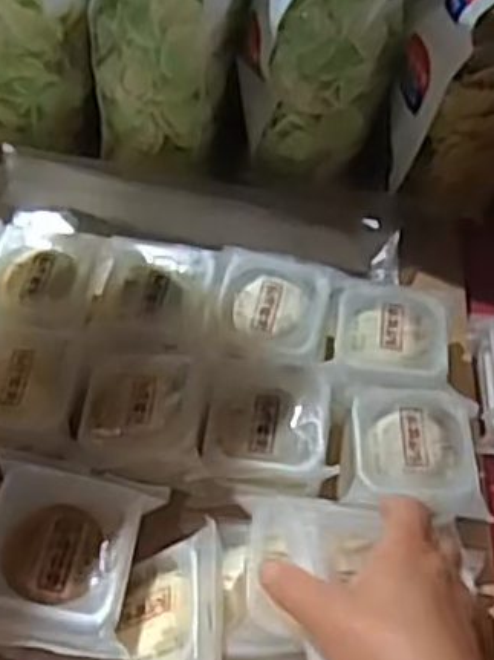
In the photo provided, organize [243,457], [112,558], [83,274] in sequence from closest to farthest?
[112,558], [243,457], [83,274]

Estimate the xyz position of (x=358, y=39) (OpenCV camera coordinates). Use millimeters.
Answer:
(86, -224, 719)

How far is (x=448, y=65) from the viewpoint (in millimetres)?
711

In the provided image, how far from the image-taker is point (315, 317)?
2.256 feet

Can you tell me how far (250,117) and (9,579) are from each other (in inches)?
17.38

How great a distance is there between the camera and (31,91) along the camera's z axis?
75.6 centimetres

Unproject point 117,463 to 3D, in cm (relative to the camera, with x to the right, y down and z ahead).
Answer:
(-8.5, 8.6, 61.5)

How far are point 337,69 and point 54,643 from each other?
18.28 inches

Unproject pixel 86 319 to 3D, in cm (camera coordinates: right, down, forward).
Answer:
(-11.4, -0.8, 66.4)

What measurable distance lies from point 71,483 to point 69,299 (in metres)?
0.15

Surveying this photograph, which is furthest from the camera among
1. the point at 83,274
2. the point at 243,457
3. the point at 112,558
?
the point at 83,274

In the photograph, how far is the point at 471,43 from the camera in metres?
0.68

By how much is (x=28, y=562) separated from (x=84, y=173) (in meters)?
0.36

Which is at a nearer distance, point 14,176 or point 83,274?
point 83,274

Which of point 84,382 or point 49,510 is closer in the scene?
point 49,510

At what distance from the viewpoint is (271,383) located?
2.148ft

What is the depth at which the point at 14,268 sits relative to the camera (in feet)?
2.28

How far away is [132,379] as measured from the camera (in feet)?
2.09

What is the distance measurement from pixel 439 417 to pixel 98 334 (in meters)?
0.24

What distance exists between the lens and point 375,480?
2.033ft

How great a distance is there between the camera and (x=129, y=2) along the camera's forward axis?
2.304 ft

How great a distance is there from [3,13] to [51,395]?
0.954 feet

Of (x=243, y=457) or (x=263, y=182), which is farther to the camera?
(x=263, y=182)
